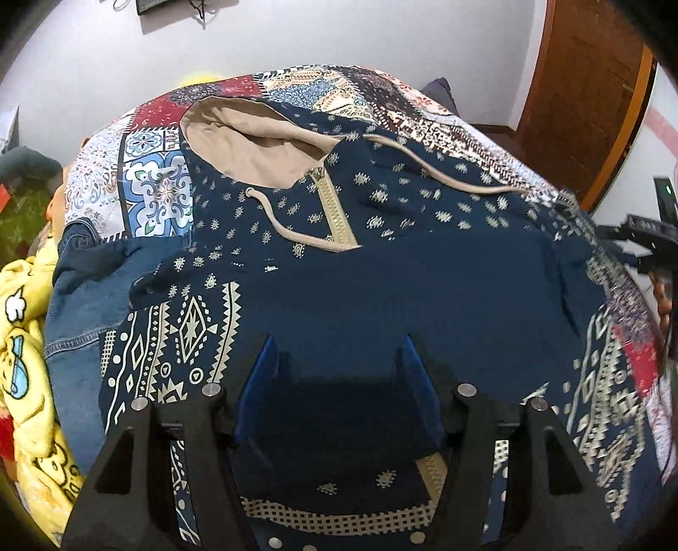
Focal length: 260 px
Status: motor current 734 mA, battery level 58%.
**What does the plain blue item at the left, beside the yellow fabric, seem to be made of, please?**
It seems to be made of denim.

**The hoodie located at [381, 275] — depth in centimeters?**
16.2

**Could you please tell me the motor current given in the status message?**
The motor current is 734 mA.

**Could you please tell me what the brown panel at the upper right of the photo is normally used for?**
Closing off a doorway

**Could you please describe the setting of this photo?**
It is an indoor room with pale walls, where clothes are laid over a colourful patterned cloth.

